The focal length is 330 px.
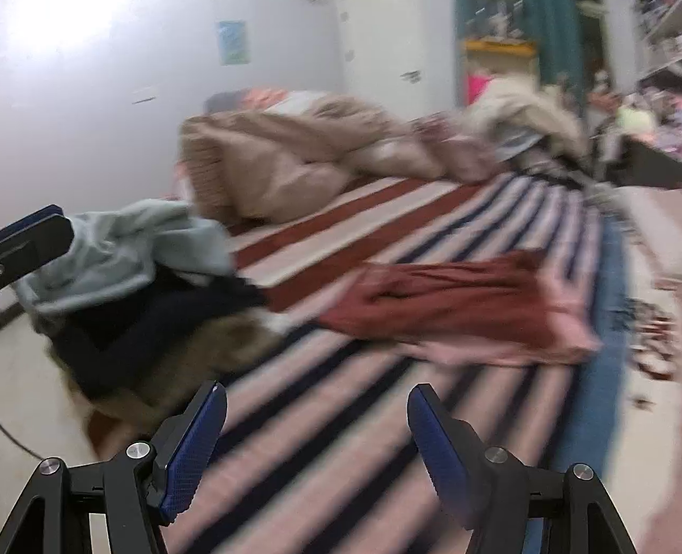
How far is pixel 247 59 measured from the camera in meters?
2.243

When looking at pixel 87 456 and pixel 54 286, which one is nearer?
pixel 54 286

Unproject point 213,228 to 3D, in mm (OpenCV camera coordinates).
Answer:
(-144, -57, 352)

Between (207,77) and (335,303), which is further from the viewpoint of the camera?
(207,77)

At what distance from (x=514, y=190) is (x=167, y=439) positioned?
44.40 inches

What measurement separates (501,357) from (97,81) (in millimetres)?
2448

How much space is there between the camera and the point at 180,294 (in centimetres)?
30.3

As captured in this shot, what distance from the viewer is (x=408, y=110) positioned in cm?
291.8

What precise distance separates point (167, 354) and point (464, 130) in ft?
3.362

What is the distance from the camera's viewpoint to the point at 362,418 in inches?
12.12

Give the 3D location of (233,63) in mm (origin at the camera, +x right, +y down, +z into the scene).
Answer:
(-823, -1769, 2158)

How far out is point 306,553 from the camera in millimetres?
189

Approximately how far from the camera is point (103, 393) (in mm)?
212

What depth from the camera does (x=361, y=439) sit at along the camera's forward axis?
28.7 centimetres

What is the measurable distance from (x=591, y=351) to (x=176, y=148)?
2.497 meters

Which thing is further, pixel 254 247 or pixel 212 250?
pixel 254 247

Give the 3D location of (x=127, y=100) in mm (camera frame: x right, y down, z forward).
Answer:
(-1383, -1232, 1613)

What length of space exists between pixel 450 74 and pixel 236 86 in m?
1.884

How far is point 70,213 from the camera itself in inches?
60.38

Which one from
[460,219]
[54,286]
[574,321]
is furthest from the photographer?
[460,219]

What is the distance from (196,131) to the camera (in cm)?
57.3

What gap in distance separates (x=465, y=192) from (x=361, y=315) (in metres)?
0.699

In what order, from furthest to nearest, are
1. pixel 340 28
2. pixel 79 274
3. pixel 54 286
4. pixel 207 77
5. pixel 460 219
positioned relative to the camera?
pixel 340 28 → pixel 207 77 → pixel 460 219 → pixel 79 274 → pixel 54 286
